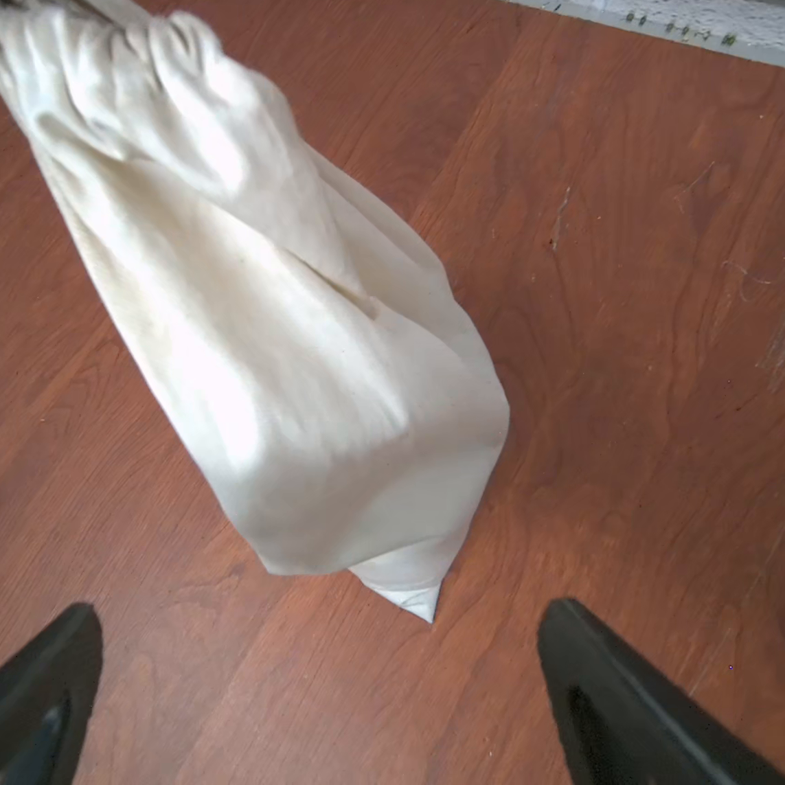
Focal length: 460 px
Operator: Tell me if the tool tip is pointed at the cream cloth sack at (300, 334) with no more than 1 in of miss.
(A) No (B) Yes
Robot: A
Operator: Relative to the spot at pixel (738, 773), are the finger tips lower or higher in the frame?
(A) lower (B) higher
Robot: B
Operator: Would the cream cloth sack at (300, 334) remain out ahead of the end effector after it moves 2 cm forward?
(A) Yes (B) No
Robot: A
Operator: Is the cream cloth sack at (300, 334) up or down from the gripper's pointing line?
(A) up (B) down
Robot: A
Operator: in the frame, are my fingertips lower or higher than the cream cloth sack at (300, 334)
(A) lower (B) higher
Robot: A
